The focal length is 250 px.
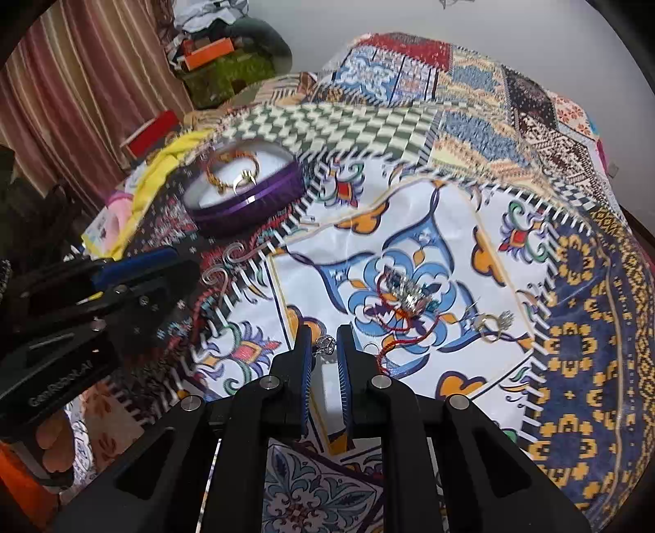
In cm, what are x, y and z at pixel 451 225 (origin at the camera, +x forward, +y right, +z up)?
(14.8, 8.7, 3.0)

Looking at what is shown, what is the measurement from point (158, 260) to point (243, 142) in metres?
0.158

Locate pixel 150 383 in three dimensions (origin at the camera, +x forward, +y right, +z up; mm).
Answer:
(125, -108, -72)

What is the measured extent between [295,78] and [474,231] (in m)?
0.987

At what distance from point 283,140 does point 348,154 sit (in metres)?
0.093

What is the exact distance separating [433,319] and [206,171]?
8.50 inches

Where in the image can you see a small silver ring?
[325,344]

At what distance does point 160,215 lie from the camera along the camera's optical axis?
0.250 meters

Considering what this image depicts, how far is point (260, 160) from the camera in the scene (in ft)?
0.691

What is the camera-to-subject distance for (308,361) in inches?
3.76

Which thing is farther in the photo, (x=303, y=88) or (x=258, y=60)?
(x=258, y=60)

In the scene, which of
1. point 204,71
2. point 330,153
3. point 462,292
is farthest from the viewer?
point 204,71

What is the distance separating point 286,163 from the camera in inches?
7.07

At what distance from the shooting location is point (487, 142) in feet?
0.661

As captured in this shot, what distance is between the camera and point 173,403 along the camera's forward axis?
0.391ft

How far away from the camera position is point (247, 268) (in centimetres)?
16.8

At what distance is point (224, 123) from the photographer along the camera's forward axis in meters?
0.335

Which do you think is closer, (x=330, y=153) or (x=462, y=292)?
(x=462, y=292)
